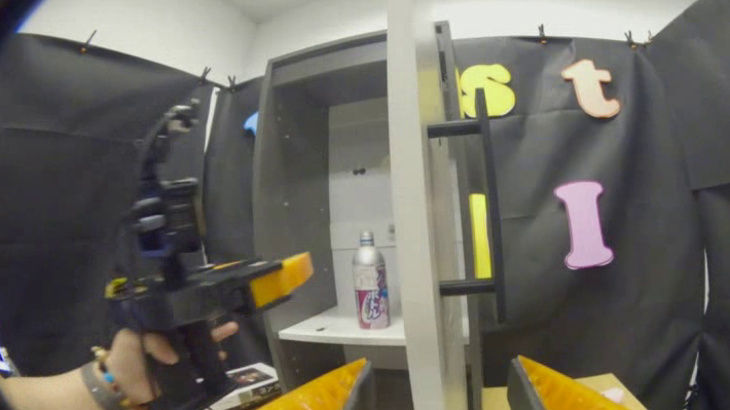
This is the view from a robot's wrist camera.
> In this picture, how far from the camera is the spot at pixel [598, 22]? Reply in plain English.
That's 961 millimetres.
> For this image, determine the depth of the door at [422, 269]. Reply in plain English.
Around 133 millimetres.
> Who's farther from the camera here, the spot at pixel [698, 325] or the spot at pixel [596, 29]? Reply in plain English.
Probably the spot at pixel [596, 29].
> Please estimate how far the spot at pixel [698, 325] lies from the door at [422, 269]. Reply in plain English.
It comes to 1157 millimetres.
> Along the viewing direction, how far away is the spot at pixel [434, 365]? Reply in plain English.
It's about 131 millimetres away.
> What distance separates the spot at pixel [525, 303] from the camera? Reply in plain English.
It's about 822 millimetres away.
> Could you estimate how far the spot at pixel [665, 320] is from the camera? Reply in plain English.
631 millimetres, roughly.
